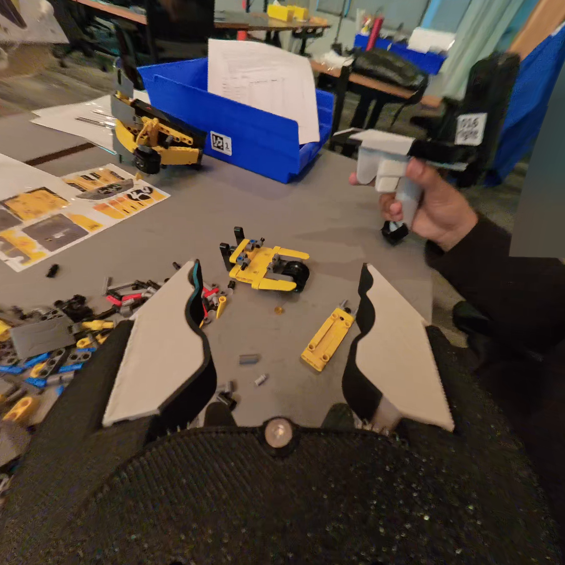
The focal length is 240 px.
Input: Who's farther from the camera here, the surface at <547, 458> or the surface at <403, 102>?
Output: The surface at <403, 102>
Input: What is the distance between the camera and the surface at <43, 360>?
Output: 7.3 inches
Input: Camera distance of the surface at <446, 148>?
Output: 9.8 inches
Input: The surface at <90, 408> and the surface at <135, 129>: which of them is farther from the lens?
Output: The surface at <135, 129>
